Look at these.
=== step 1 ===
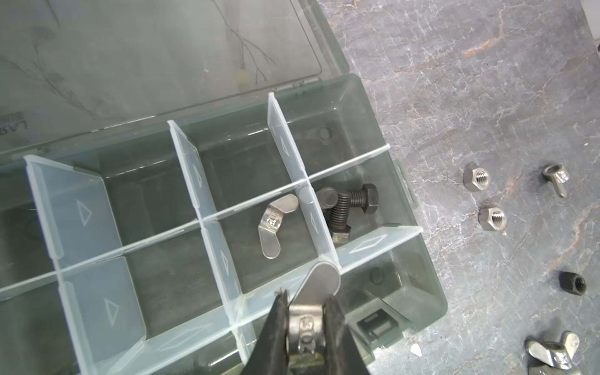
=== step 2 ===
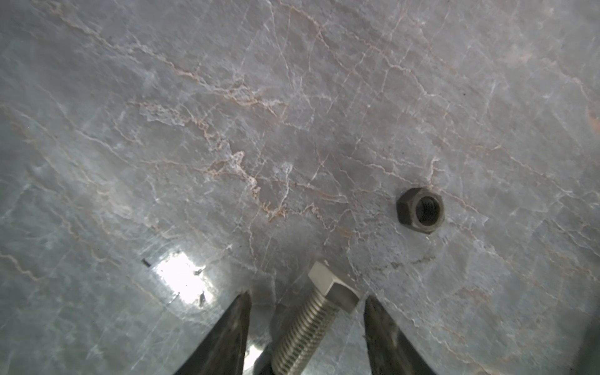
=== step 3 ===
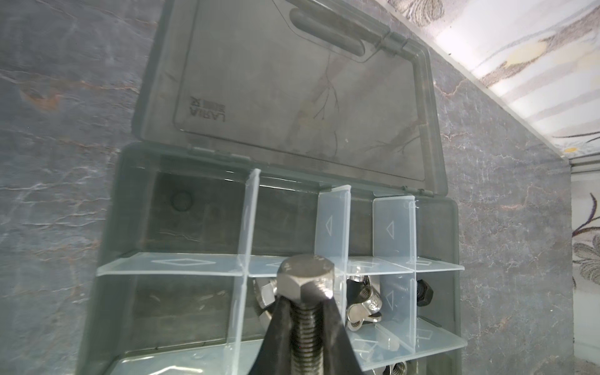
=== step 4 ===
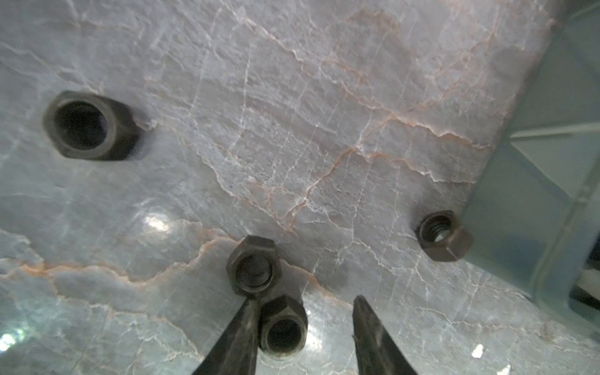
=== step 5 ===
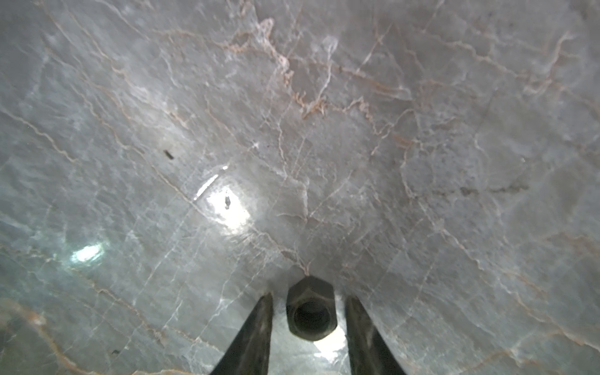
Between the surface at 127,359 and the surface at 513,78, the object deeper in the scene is the surface at 127,359.
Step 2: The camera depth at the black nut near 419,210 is 116 millimeters.
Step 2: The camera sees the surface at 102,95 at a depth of 96 millimeters.
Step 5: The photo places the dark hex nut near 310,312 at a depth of 93 millimeters.
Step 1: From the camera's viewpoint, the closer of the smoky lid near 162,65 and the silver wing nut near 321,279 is the silver wing nut.
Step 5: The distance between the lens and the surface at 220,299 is 98 millimeters.
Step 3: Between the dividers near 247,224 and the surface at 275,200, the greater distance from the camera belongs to the surface at 275,200.
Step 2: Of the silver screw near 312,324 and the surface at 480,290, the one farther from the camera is the surface at 480,290.
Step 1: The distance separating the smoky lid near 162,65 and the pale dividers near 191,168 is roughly 117 millimeters.
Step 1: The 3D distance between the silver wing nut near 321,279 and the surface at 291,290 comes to 59 millimeters.
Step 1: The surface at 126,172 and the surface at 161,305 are 105 millimeters apart.
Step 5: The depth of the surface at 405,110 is 83 millimeters.
